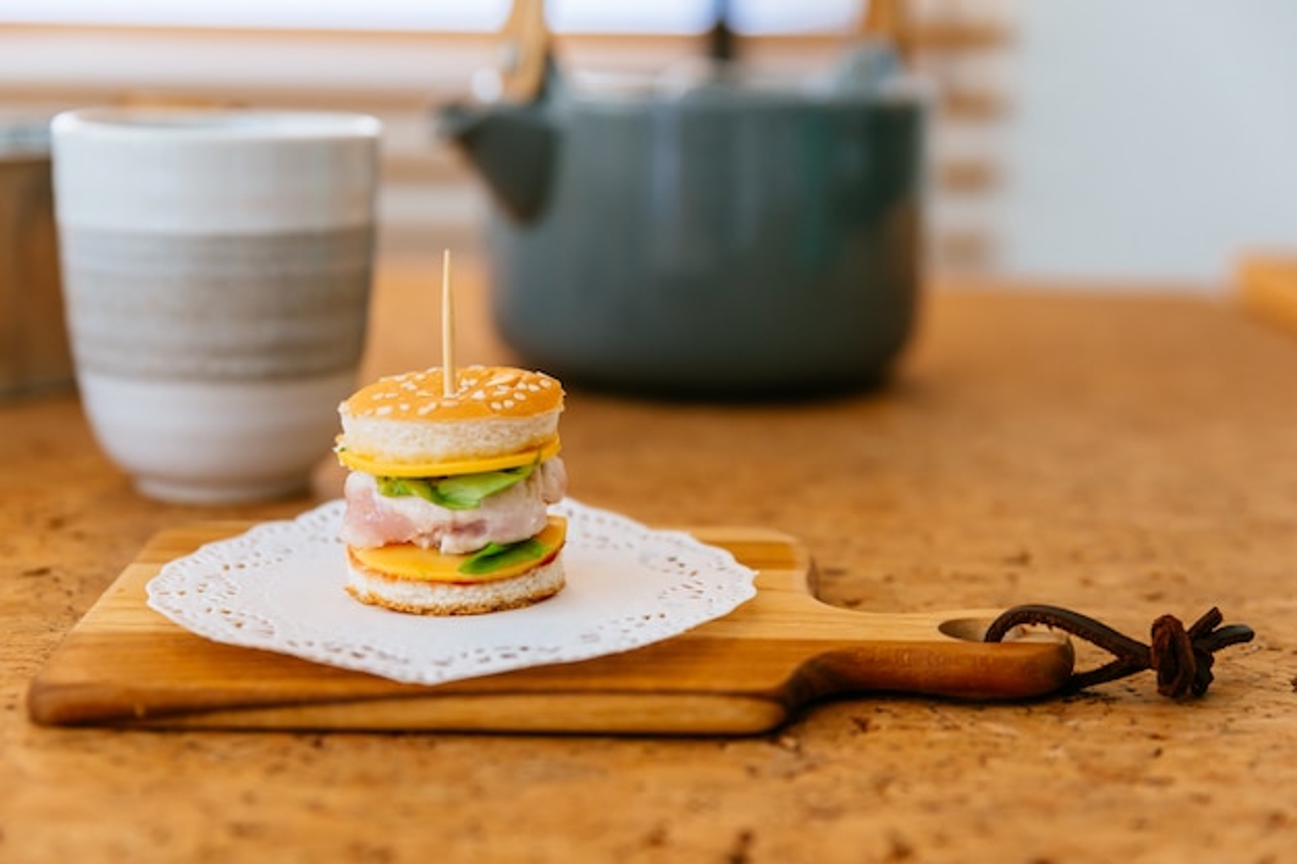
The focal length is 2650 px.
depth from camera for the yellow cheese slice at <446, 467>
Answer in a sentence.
The depth is 54.1 cm.

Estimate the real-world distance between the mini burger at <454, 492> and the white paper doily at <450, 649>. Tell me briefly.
approx 4.0 cm

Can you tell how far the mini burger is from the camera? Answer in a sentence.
It's roughly 54.5 cm from the lens.

